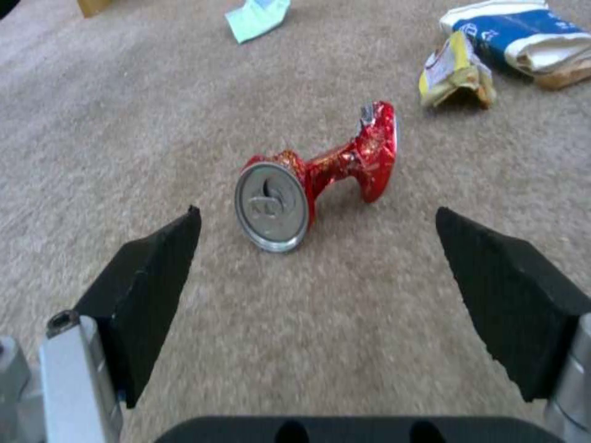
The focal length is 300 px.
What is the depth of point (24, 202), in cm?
31.4
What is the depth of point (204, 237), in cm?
24.6
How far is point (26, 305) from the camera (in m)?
0.23
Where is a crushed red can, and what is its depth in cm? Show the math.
Position in the image: (280, 186)
Endpoints: (238, 218), (397, 146)
Size in pixels = sqrt((397 - 238)^2 + (218 - 146)^2) = 175 px
Physical size ≈ 11.9 cm
Depth = focal length * physical size / size in pixels = 300 * 11.9 / 175 = 20.4 cm
